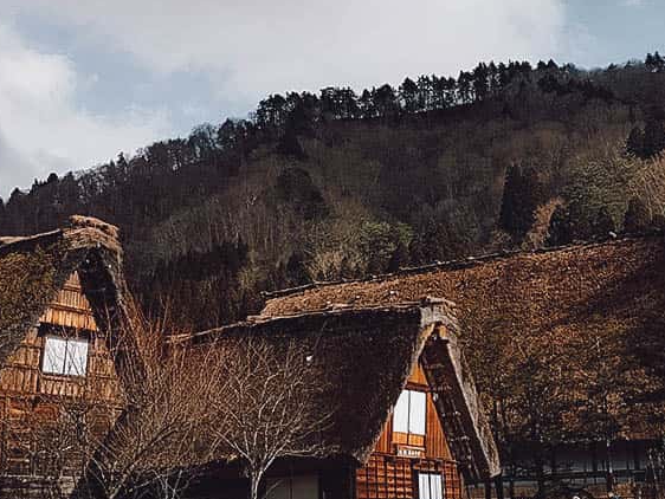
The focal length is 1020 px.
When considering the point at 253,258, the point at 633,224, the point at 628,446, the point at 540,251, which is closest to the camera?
the point at 628,446

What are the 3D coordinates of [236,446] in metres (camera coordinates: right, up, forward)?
(-1.91, -3.91, 20.34)

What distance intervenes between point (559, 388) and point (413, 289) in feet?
34.5

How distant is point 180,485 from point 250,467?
2.44 metres

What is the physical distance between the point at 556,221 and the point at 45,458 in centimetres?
4399

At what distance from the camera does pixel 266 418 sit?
20.5 m

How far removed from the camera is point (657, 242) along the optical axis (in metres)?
36.8

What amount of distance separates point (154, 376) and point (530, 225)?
186 ft

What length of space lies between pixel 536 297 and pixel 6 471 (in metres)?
20.3

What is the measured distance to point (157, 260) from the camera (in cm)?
7965

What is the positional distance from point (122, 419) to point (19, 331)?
9.93ft

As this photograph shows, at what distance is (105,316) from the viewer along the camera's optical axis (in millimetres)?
25633

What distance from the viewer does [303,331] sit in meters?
24.8

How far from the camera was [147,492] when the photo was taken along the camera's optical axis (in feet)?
76.7

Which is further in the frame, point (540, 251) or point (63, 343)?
point (540, 251)

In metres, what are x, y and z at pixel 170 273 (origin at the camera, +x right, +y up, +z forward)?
(-10.56, -1.60, 67.15)

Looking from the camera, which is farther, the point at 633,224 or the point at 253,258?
the point at 253,258

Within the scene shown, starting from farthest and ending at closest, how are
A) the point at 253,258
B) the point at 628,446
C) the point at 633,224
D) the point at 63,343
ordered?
the point at 253,258 → the point at 633,224 → the point at 628,446 → the point at 63,343

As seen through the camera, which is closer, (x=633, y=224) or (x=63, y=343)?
(x=63, y=343)

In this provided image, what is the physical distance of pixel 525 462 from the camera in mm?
32078

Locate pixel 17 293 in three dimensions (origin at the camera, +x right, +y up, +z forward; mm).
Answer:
(-7297, -1032, 23833)

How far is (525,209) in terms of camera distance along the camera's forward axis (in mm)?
76791

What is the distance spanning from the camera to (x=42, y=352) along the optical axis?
2394cm
